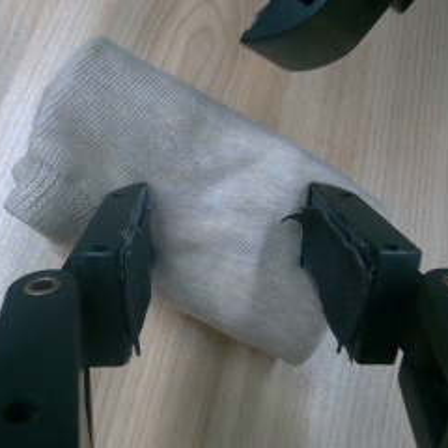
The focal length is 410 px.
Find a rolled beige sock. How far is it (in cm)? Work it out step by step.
Pixel: (196, 210)
Endpoints: (36, 116), (299, 262)
Apparent size = sqrt((299 - 36)^2 + (262 - 116)^2) = 301 px
Physical size: about 7.0 cm
Distance from the camera = focal length * physical size / apparent size = 410 * 7.0 / 301 = 9.5 cm
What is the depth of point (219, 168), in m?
0.103
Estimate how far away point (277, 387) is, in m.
0.117
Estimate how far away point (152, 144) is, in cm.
9.8
